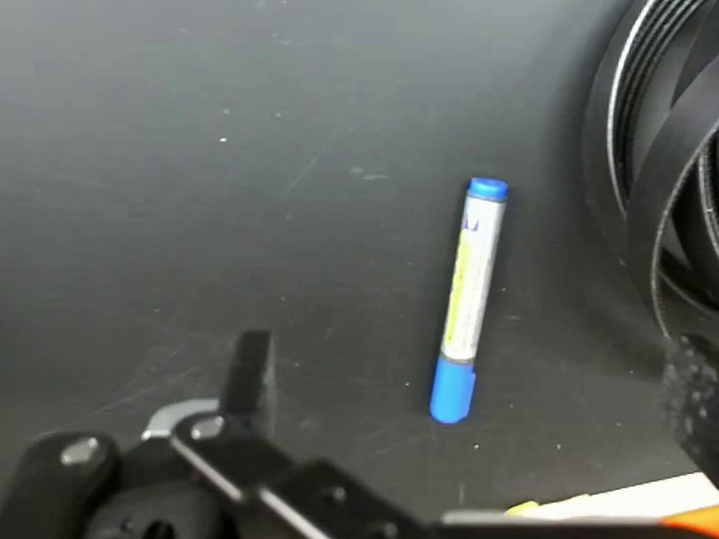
> i need the depth for the point at (597, 45)
A. 13.0 inches
B. 8.5 inches
A
> Any idea how far the point at (667, 45) is from the point at (366, 503)?
A. 4.8 inches
B. 7.2 inches
C. 10.9 inches
D. 3.2 inches
C
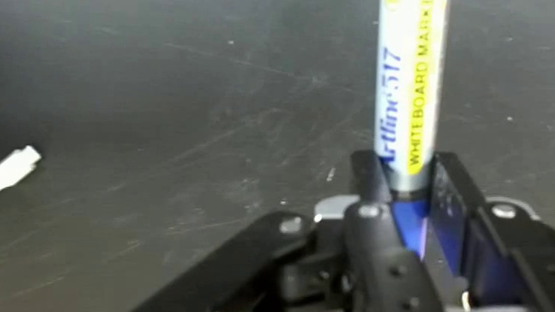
> i need the depth for the point at (340, 192)
A. 4.9 inches
B. 7.5 inches
C. 11.2 inches
D. 17.0 inches
C
> Any idea how far the point at (532, 149) is from the point at (183, 116)?
A. 10.6 inches
B. 16.5 inches
C. 4.4 inches
D. 6.8 inches
D
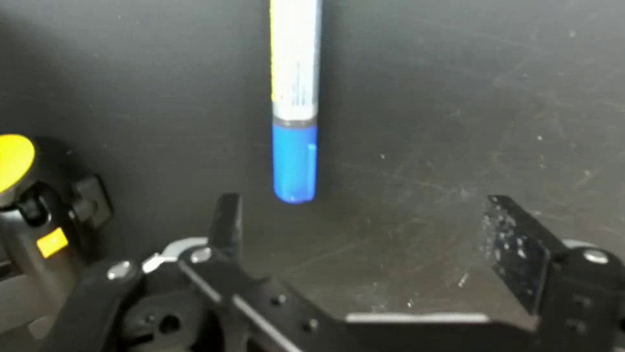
> i need the depth for the point at (372, 128)
A. 3.2 inches
B. 8.1 inches
C. 12.7 inches
D. 5.1 inches
B
> Any idea how far the point at (372, 128) is from the point at (597, 61)?
A. 13.9 inches
B. 27.5 inches
C. 3.5 inches
D. 7.0 inches
C
